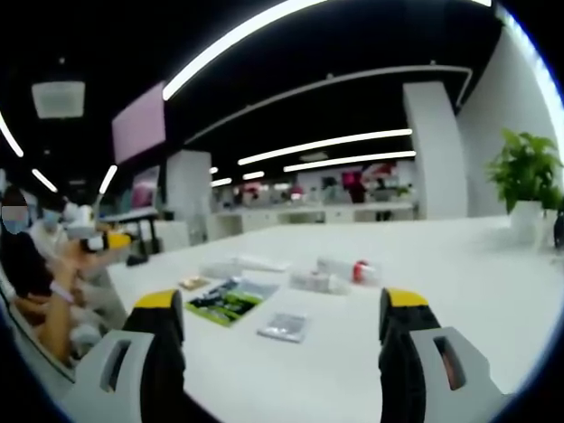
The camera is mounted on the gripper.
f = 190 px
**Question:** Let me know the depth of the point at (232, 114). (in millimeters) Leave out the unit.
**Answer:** 3242

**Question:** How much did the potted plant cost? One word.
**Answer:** Unknown

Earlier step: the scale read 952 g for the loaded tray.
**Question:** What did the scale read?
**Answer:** 952 g

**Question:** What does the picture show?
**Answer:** A gripper's two yellow-tipped jaws reach over a white table holding a few small packets and clear items, in a bright office-like room with people at the left.

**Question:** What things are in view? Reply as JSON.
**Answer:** ["gripper jaws", "white table", "green and black packet", "silver sachet", "clear item with a red end", "potted plant", "people", "ceiling lights", "pillars"]

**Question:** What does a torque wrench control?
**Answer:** How tightly a fastener is turned

